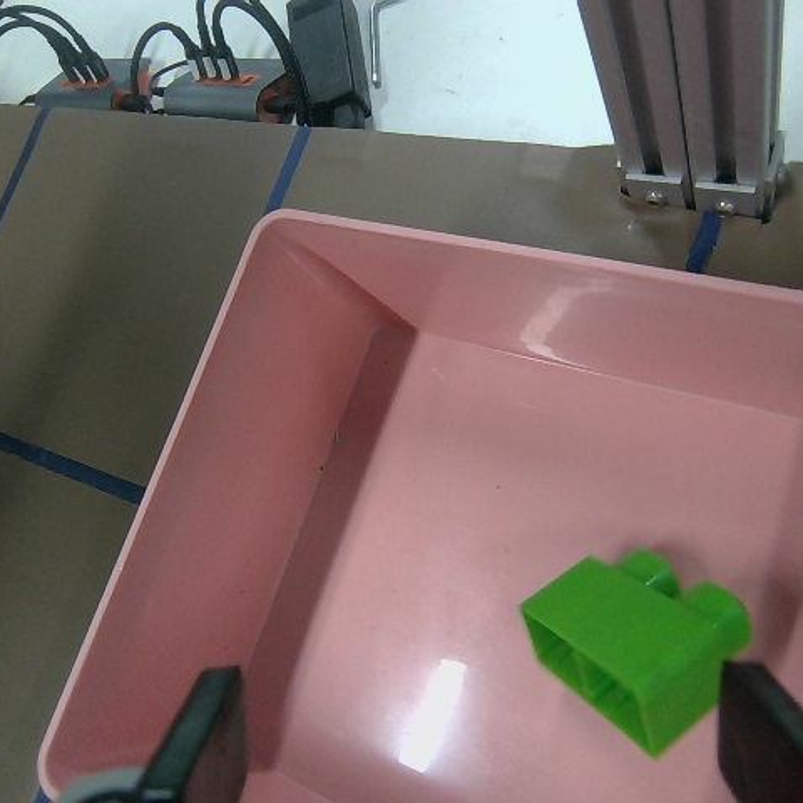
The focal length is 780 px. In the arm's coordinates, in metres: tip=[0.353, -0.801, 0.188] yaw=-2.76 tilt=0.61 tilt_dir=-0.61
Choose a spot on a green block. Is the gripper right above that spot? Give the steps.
Green block: pixel (641, 648)
Spot straight below the gripper: (596, 694)
Error right in the picture ≈ 0.020 m
Error up in the picture ≈ 0.014 m
Picture right, in the arm's axes = (cos(yaw), sin(yaw)) = (cos(-2.76), sin(-2.76)) = (-0.928, -0.372)
Picture up, in the arm's axes = (-sin(yaw), cos(yaw)) = (0.372, -0.928)
Move = error right · picture right + error up · picture up = 0.020 · (-0.928, -0.372) + 0.014 · (0.372, -0.928) = (-0.013, -0.020) m
Target = tip + move = (0.353, -0.801) + (-0.013, -0.020) = (0.340, -0.821) m
Length of the move = √((-0.013)² + (-0.020)²) = 0.024 m
Lined up (within 0.02 m)? 0.024 ≥ 0.02, so no
